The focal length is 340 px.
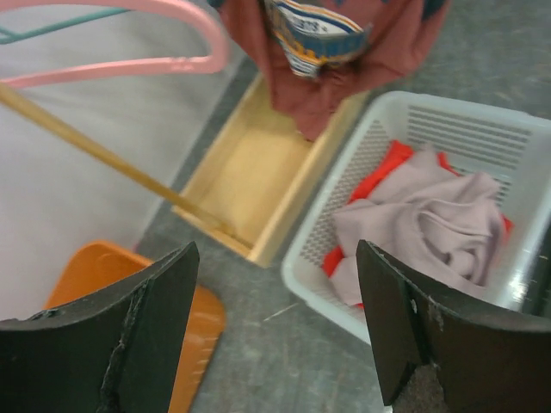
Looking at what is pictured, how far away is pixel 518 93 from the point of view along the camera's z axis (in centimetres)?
55.2

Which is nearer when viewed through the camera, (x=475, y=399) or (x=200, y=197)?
(x=475, y=399)

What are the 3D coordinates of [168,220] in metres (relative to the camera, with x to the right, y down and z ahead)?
(-0.253, 0.030, 0.760)

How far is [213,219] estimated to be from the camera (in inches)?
23.61

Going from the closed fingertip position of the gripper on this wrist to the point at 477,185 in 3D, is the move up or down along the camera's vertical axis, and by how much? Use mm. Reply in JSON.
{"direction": "up", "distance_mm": 46}

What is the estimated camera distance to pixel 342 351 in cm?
51.3

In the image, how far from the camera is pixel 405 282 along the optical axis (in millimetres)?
96

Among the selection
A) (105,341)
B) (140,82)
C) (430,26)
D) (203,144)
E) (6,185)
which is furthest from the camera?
(203,144)

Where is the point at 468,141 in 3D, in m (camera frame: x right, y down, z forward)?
(0.282, -0.099, 0.501)

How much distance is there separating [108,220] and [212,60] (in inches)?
21.18

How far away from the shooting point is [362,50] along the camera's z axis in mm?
493

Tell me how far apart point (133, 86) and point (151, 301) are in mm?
686

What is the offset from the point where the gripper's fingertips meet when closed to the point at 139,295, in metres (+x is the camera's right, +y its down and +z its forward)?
(-0.036, 0.005, -0.059)

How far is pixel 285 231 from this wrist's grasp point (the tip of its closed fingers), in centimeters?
46.4

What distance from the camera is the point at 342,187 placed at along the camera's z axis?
1.720ft

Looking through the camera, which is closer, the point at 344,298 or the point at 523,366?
the point at 523,366

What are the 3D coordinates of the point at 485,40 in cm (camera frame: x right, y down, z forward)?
(37.6, -30.8, 61.2)

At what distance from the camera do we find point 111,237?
2.392ft

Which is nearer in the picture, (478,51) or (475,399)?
(475,399)

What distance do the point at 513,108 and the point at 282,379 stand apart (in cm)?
57.5

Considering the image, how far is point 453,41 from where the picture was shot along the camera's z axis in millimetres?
637

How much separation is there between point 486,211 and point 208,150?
0.52 meters

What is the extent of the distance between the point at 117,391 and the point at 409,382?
0.240ft

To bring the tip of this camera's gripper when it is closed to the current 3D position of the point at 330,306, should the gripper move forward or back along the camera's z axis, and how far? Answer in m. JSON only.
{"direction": "forward", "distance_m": 0.293}

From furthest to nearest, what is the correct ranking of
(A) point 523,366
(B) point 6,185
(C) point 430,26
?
1. (B) point 6,185
2. (C) point 430,26
3. (A) point 523,366

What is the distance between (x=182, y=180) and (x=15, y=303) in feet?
1.29

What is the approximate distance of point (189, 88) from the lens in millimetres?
780
